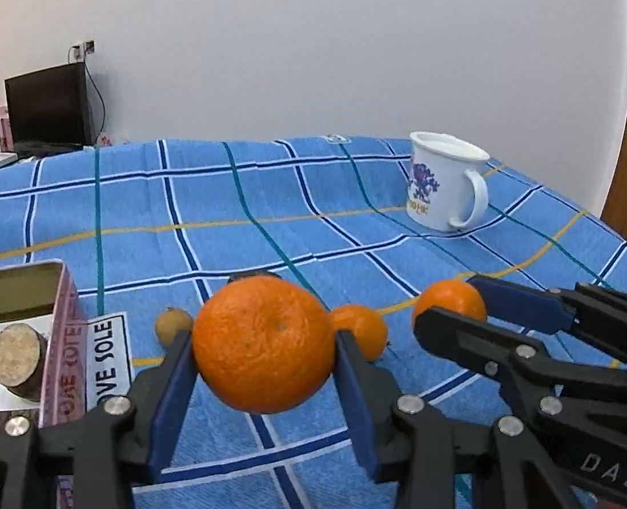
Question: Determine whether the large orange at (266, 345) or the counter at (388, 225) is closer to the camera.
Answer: the large orange

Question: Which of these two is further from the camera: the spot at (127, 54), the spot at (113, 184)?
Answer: the spot at (127, 54)

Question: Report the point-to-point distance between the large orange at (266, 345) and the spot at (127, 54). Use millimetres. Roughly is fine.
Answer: ~1714 mm

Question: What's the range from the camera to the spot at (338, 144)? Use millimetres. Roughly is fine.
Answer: ~446 mm

